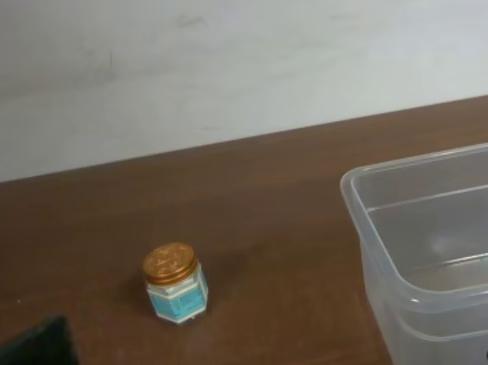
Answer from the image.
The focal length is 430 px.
- Quick check: width of the jar?
Options: 3 cm | 4 cm
- 4 cm
- longest dimension the jar
Options: 6 cm | 3 cm | 9 cm | 4 cm
- 6 cm
